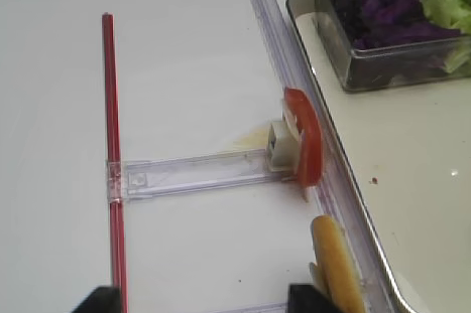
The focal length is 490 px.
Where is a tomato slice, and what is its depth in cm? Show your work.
Pixel: (312, 158)
Opposite edges: (299, 90), (313, 185)
Size in pixels = √((313 - 299)² + (185 - 90)²) = 96 px
Actual size ≈ 7.6 cm
Distance from the camera = focal length × actual size / size in pixels = 490 × 7.6 / 96 = 38.8 cm
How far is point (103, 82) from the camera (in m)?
0.477
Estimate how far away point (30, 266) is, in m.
0.370
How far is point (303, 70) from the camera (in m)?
0.473
